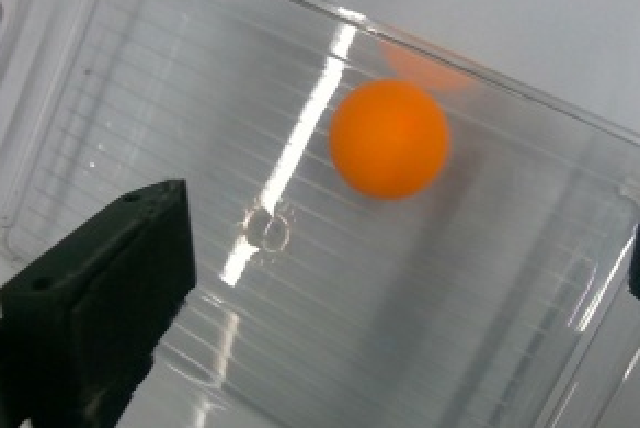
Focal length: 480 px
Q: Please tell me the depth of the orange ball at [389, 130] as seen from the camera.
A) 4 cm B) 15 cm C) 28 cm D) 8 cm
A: B
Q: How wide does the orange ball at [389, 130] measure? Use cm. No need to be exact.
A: 4 cm.
